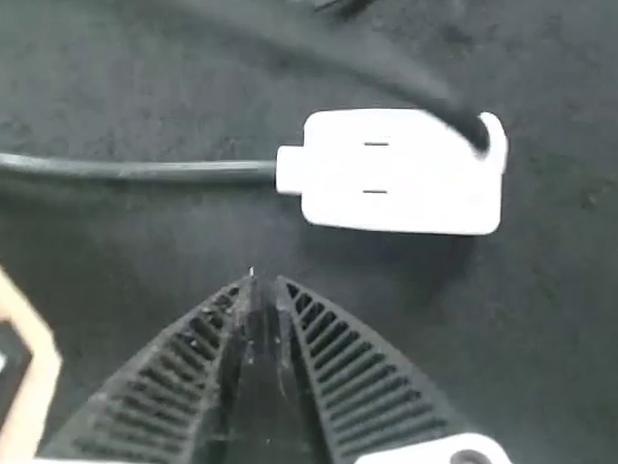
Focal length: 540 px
Question: What's the z-distance of the white socket @ <398, 173> from the camera (centimeters)? Just the number.
Answer: 13.0

Question: How much farther from the viewer is point <560, 393> than point <153, 368> (centimeters)? Just the number.
Answer: 5.0

Question: How far away from the viewer does point <583, 0> sit (centimeters)? Just the number.
Answer: 14.8

Question: How far is point <233, 65> from where the picture was taken (centimeters)? Just the number.
Answer: 15.2

